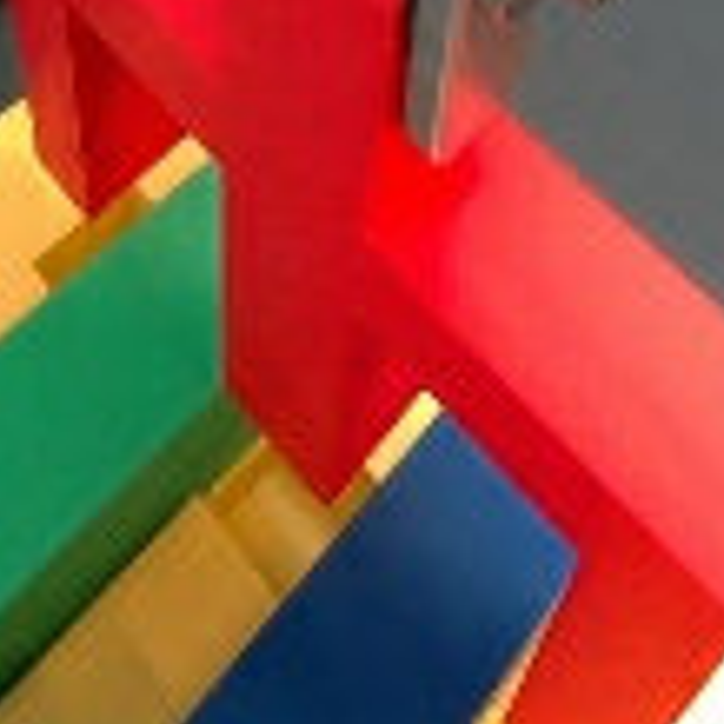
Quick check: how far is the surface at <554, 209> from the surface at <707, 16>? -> 11.8 in
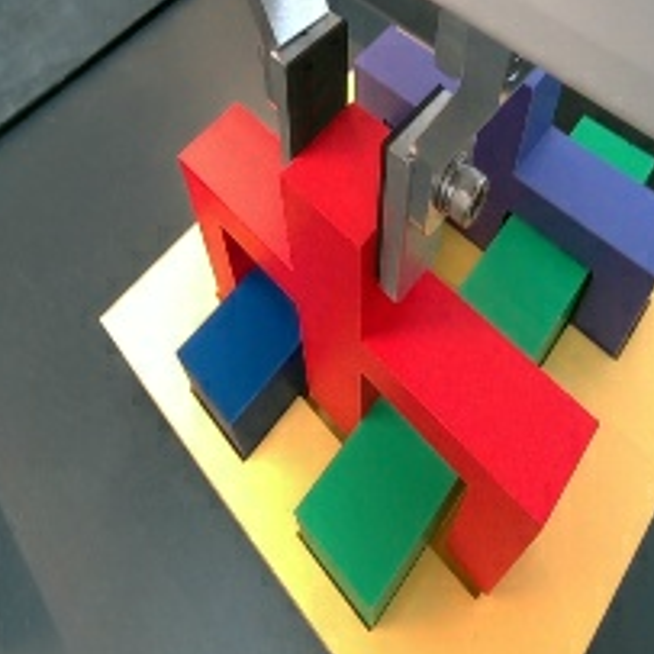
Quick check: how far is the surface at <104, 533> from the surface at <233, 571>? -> 2.8 in
